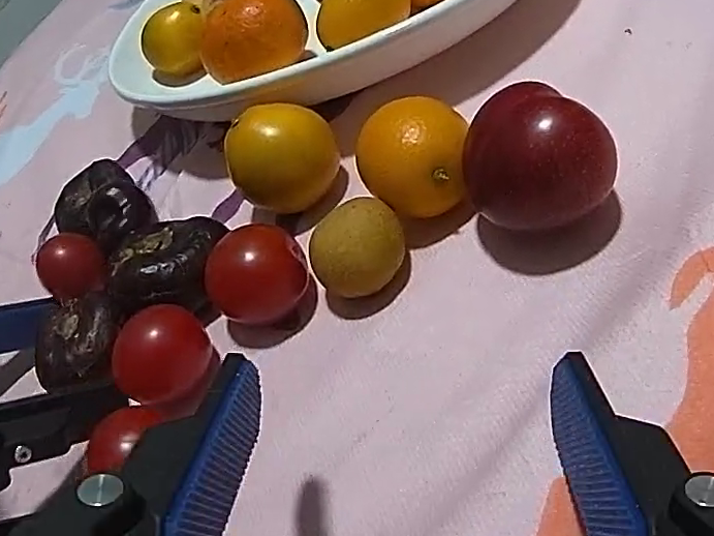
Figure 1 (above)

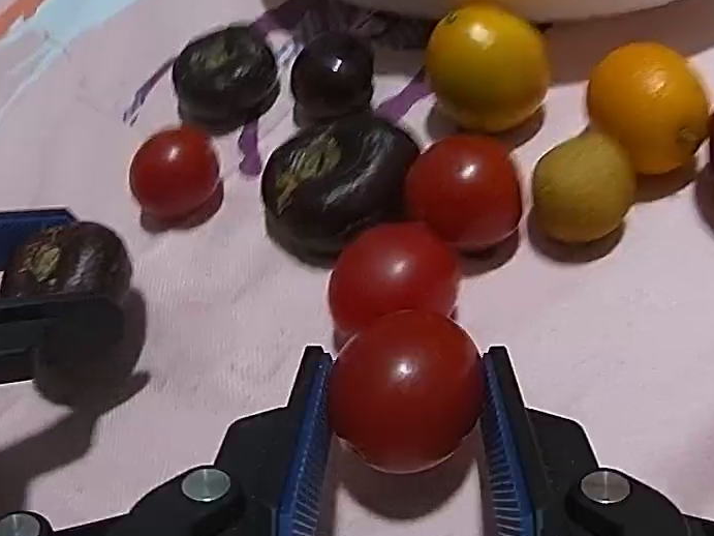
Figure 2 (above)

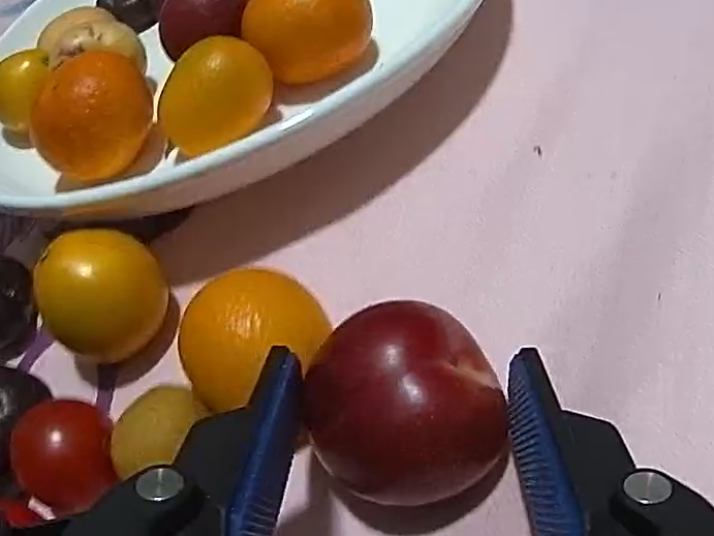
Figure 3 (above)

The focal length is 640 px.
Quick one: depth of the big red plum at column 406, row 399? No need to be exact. 0.11 m
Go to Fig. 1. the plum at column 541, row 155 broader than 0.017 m yes
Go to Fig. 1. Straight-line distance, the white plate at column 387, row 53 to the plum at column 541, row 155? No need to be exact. 0.09 m
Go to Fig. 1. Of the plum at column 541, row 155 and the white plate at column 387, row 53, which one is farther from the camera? the white plate
